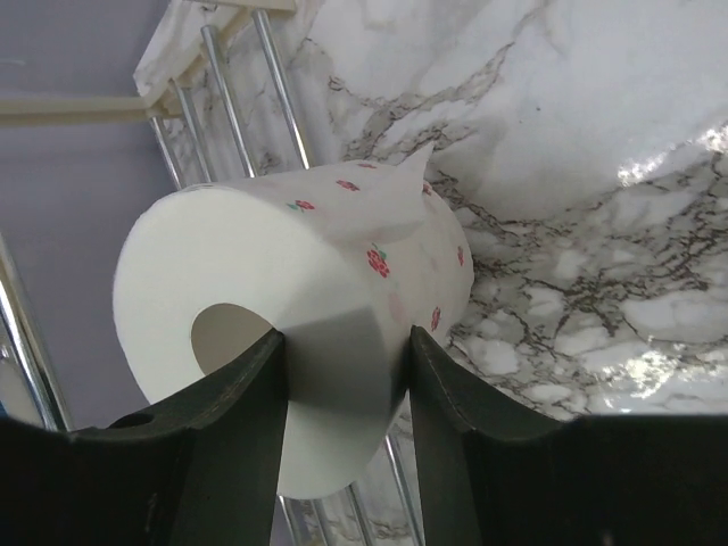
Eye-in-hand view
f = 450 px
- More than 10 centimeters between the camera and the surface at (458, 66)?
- yes
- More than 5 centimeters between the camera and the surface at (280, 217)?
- yes
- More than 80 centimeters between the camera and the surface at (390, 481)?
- no
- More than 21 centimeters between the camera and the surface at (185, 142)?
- yes
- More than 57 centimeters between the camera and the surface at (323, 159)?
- no
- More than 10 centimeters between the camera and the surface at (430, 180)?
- yes
